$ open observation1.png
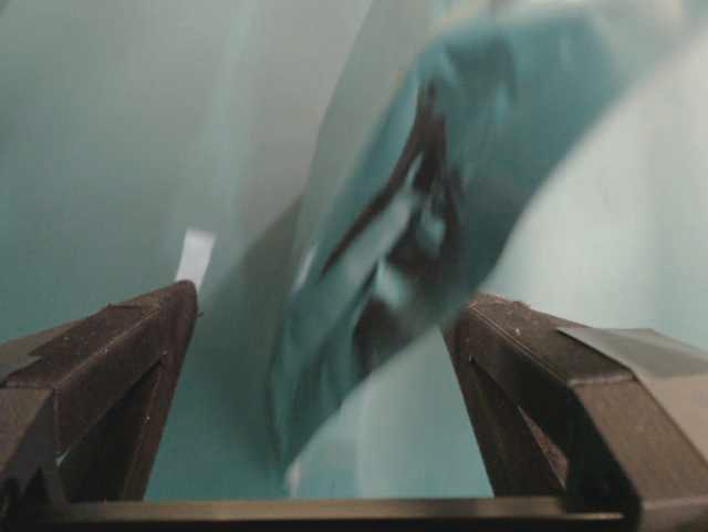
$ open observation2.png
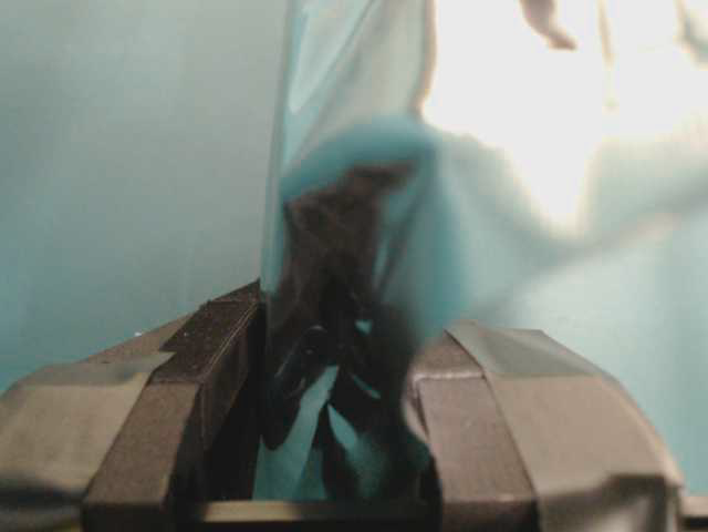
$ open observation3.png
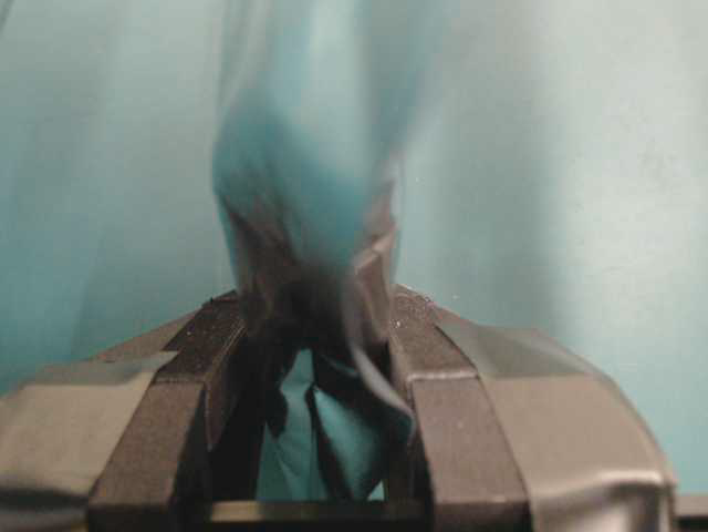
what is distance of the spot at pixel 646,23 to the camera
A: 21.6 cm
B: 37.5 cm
A: 21.6 cm
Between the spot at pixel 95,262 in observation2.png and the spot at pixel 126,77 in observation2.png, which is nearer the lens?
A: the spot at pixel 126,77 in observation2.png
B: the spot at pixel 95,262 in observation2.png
B: the spot at pixel 95,262 in observation2.png
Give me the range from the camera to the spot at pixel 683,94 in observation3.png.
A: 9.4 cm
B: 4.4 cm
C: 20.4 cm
C: 20.4 cm
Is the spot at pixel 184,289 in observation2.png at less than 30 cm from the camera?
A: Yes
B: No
A: Yes
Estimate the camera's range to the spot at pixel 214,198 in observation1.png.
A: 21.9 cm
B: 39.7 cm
A: 21.9 cm
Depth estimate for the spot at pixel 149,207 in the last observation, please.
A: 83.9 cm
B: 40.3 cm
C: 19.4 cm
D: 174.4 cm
C: 19.4 cm
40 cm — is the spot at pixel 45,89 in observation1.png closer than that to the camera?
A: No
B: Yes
B: Yes
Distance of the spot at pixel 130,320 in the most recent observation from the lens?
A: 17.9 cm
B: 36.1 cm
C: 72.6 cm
A: 17.9 cm
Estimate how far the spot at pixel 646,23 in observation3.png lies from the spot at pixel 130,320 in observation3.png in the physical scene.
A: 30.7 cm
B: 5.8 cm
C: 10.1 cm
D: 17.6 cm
D: 17.6 cm
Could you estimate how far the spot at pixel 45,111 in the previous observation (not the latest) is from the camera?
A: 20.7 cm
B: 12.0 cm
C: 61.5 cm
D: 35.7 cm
A: 20.7 cm
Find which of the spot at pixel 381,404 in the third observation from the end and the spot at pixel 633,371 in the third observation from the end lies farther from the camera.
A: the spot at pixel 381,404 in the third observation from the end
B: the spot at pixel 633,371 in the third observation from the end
A: the spot at pixel 381,404 in the third observation from the end
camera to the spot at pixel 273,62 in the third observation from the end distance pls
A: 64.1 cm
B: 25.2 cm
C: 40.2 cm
B: 25.2 cm
